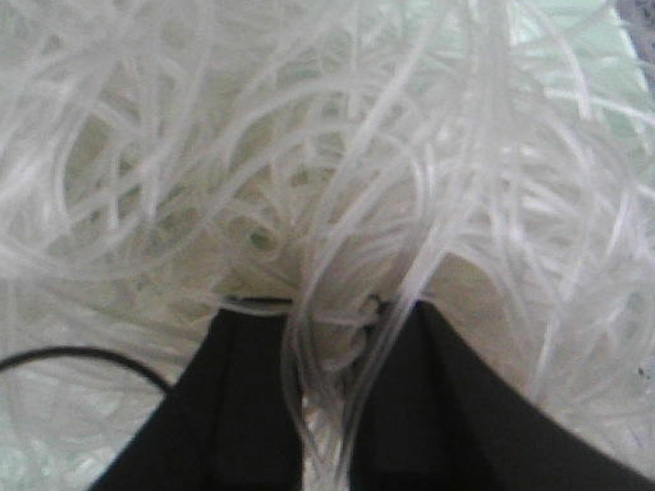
> what depth is the spot at pixel x=108, y=214 at
12.0 cm
> what is distance of the spot at pixel x=399, y=143 to the camera
11.7 cm
> Give the depth of the spot at pixel x=120, y=111 relative to the camera.
11.7 cm
> I want to know how far the spot at pixel x=273, y=27 is from the camera.
11.7 cm
> What depth does the camera see the spot at pixel x=452, y=477 at?
8.0 cm
> Measure the spot at pixel x=108, y=214 to the spot at pixel x=273, y=27, straight line.
4.8 cm
> distance camera the spot at pixel x=457, y=276
12.8 cm
